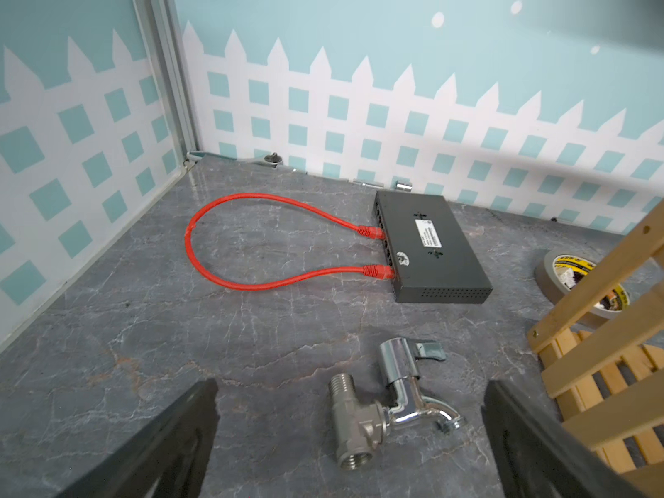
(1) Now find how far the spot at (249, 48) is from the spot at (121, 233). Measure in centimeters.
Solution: ~26.9 centimeters
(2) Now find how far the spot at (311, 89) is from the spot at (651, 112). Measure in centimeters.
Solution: ~46.7 centimeters
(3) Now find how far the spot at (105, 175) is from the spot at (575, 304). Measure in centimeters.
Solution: ~51.1 centimeters
